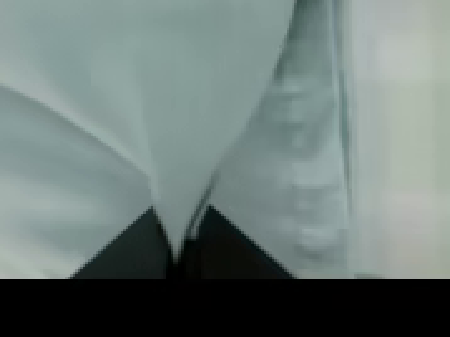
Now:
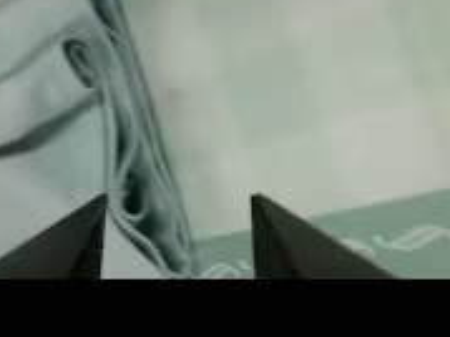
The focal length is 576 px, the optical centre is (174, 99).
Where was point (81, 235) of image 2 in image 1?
on the gripper
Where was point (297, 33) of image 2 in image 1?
out of view
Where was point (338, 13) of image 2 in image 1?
out of view
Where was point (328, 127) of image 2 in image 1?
out of view
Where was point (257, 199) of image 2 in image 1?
on the gripper
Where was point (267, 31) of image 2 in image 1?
out of view
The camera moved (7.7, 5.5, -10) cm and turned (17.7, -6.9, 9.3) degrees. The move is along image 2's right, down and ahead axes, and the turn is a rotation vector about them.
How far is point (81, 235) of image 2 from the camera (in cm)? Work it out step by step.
Same point in image 1: it moves with the camera, so can't triangulate
Depth by eye: about 15.7 cm
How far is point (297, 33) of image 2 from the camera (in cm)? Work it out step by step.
Same point in image 1: out of view, so can't triangulate
Depth by eye: about 24.9 cm
